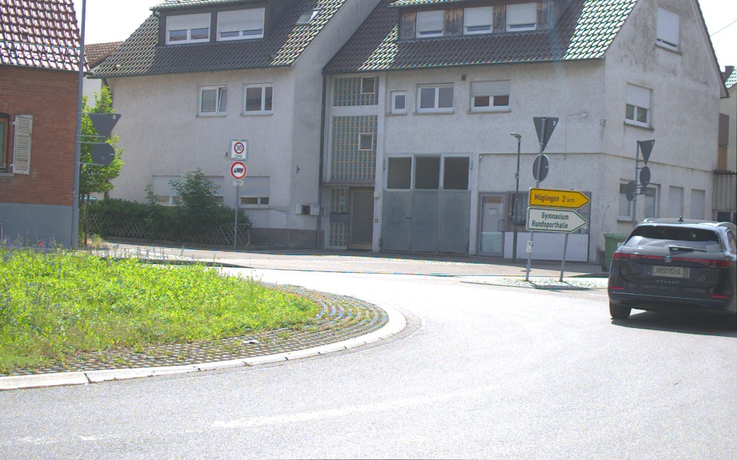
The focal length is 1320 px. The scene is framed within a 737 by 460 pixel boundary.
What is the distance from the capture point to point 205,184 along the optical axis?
145 feet

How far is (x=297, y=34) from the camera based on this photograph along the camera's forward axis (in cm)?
4599

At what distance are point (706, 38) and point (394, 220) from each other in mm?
12401

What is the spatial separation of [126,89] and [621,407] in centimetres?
4160

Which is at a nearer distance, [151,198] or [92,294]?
[92,294]

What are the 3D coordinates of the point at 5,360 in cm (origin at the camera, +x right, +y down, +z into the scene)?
(-278, 104, 1016)

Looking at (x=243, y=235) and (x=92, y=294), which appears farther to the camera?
(x=243, y=235)

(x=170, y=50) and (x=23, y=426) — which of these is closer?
(x=23, y=426)

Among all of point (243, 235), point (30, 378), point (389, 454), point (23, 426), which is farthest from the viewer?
point (243, 235)

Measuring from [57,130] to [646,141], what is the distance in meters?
18.4

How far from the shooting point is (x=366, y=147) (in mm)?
45441

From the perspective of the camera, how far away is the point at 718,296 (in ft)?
53.9

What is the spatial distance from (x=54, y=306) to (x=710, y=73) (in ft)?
120

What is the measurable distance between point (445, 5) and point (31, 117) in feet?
53.9

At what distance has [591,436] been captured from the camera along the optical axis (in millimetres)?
8764

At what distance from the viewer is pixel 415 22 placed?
149ft

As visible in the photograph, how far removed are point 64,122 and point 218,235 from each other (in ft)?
36.3

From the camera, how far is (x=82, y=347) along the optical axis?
437 inches

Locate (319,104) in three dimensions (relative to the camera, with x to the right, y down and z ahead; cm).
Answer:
(-158, -413, 4506)

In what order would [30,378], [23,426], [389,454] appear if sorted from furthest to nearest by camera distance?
[30,378] > [23,426] > [389,454]

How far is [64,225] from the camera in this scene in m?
34.1

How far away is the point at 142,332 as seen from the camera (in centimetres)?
1172

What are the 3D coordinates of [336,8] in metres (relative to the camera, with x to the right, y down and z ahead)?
(-1.06, -7.59, 46.31)
